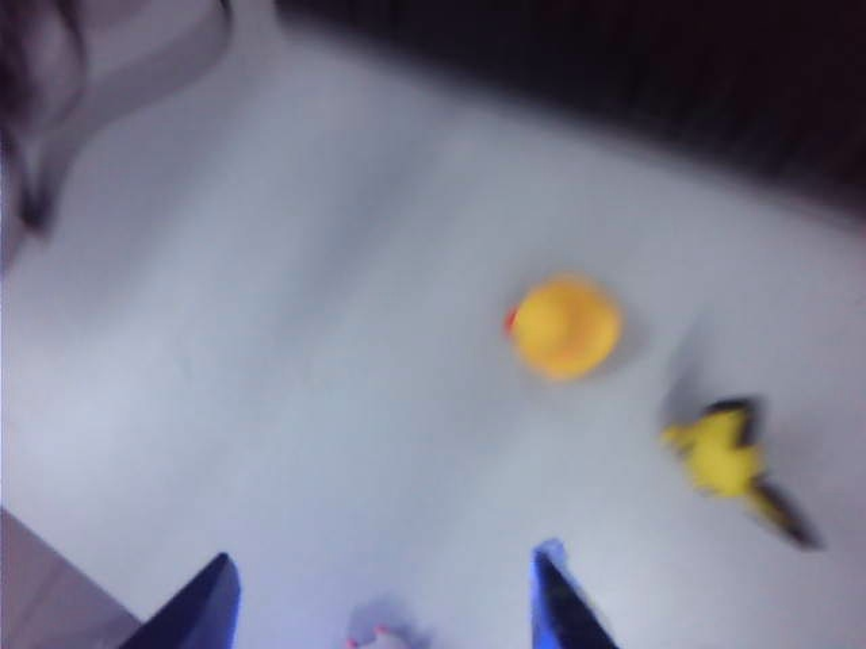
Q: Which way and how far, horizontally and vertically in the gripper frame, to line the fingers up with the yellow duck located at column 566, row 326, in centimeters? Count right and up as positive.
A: (6.2, -6.5)
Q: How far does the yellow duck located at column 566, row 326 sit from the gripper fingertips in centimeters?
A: 19.6
